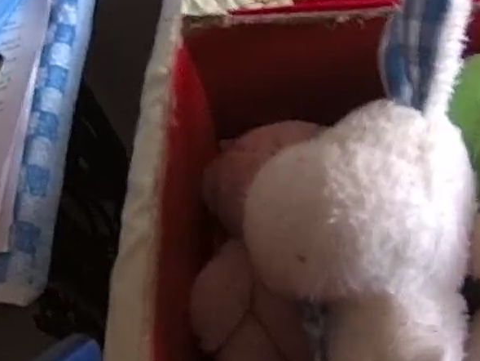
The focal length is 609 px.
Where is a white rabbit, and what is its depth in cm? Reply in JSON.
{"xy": [365, 240], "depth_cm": 15.8}
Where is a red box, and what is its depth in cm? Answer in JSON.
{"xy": [185, 223], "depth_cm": 23.4}
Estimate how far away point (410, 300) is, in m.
0.164
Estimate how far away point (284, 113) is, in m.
0.299
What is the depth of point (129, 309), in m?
0.321
